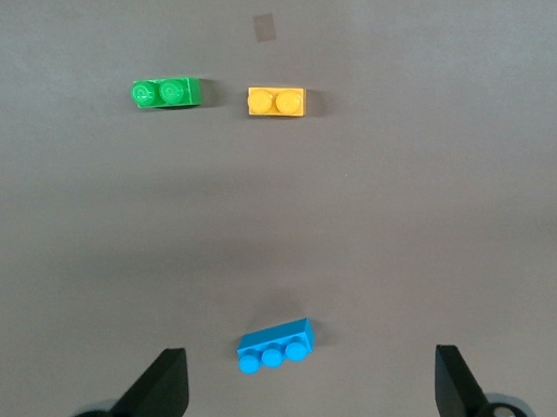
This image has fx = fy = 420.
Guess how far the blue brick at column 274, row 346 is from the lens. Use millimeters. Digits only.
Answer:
548
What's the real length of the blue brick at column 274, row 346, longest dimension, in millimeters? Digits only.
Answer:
101
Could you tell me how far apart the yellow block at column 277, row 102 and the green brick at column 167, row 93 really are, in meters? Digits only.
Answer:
0.120
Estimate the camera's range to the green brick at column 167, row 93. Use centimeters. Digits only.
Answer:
45.7
